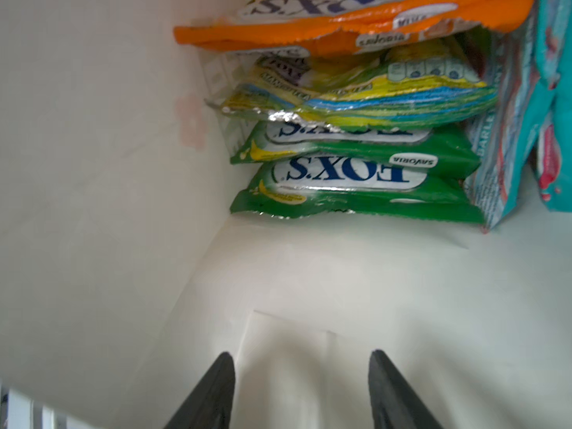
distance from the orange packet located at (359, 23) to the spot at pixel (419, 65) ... 33 mm.
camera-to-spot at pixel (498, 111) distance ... 107 mm.
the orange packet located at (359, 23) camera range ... 97 mm.
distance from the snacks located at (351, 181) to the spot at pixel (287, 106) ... 46 mm.
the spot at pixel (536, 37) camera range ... 89 mm.
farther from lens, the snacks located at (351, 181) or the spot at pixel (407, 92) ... The snacks located at (351, 181).
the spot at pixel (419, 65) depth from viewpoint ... 110 mm.
